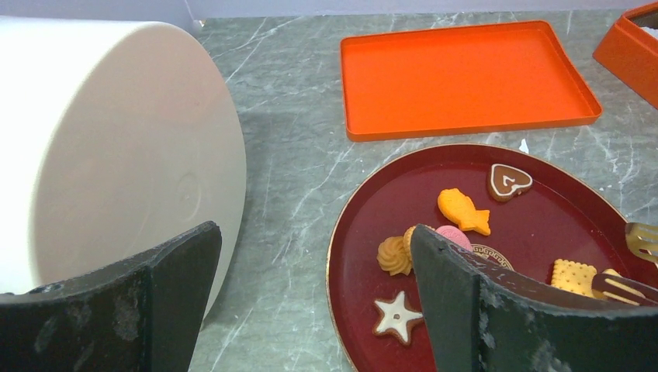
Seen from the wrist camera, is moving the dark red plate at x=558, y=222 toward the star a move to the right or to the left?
left
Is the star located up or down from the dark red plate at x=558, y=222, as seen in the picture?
down
